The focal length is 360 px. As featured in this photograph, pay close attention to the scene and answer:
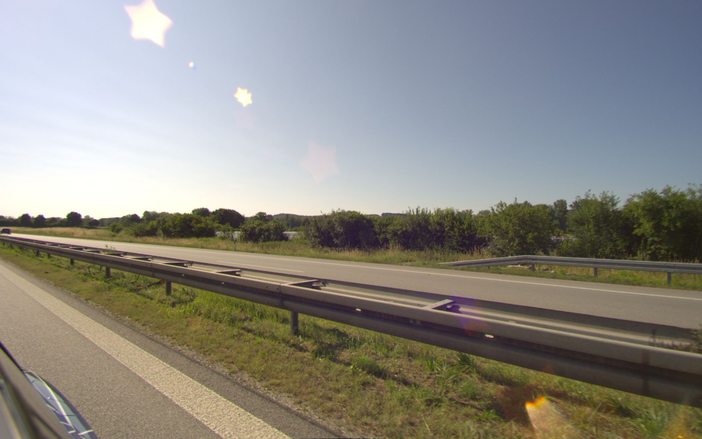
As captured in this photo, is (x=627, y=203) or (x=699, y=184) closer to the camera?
(x=699, y=184)

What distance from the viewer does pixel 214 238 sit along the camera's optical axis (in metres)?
50.5

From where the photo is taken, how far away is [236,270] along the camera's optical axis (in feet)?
43.7

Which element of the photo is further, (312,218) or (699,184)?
(312,218)

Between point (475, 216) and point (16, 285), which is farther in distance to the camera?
point (475, 216)

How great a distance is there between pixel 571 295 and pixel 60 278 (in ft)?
44.9

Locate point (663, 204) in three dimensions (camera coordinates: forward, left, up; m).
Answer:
(18.00, -15.71, 0.67)

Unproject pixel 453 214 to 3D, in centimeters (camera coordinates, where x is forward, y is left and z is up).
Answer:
(2778, -821, 29)

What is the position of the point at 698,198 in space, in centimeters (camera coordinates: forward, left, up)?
(1714, -1661, 90)

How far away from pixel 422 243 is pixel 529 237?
837 cm

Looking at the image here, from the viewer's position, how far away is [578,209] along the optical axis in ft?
71.1

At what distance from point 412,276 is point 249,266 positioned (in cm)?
673

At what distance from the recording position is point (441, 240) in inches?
1098

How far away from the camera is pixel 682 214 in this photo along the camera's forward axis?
56.3 feet

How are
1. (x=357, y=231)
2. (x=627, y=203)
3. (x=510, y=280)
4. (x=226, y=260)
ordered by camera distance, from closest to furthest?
(x=510, y=280)
(x=226, y=260)
(x=627, y=203)
(x=357, y=231)

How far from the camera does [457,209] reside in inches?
1126

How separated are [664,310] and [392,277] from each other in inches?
271

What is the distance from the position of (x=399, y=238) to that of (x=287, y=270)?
56.5 feet

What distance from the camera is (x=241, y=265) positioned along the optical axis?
15643 mm

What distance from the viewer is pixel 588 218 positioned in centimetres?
2127

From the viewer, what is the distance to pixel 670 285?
11470mm

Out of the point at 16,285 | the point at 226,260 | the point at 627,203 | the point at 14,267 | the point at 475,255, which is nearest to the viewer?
the point at 16,285

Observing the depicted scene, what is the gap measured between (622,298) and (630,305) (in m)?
0.97
